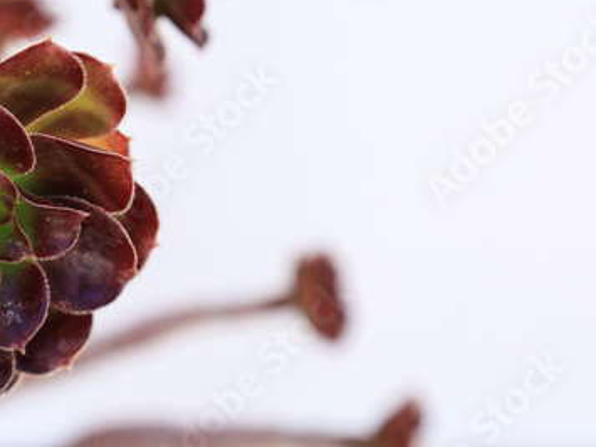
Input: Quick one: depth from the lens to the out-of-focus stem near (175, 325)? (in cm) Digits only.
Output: 58.3
